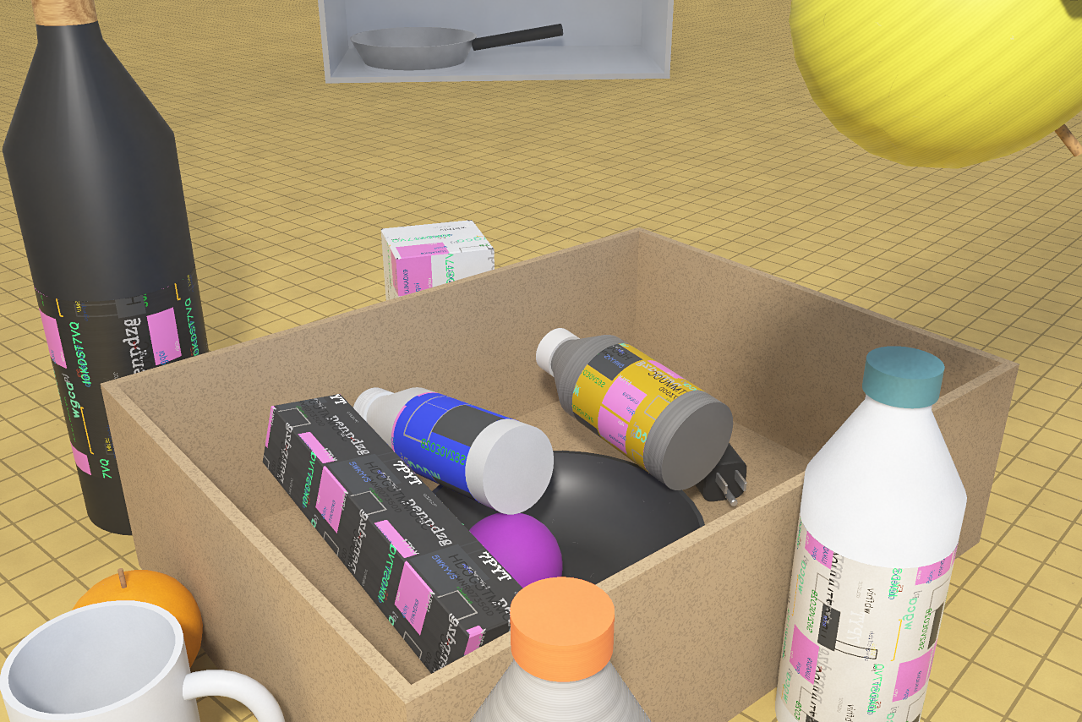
> Check whether the width of the bottle @ 638,406 is under 2 centimeters.
nope
> Okay, and how long is the bottle @ 638,406? A rough figure will do. Reply in plain English.
14 centimeters end to end.
> how far away is the box @ 390,530 from the bottle @ 638,406
A rough figure will do. Reply in plain English.
Around 17 centimeters, point to point.
